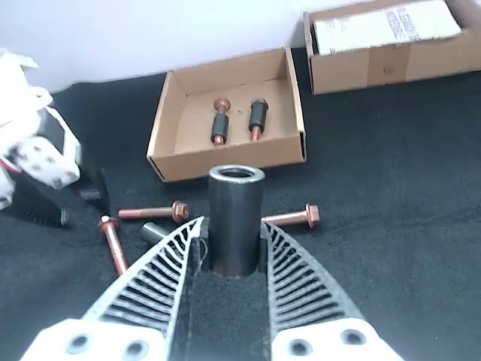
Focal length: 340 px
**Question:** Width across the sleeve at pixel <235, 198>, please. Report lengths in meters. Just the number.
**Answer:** 0.018

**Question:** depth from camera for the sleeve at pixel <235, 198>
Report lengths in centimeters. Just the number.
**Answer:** 11.7

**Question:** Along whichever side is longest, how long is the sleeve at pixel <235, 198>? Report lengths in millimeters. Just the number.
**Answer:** 42

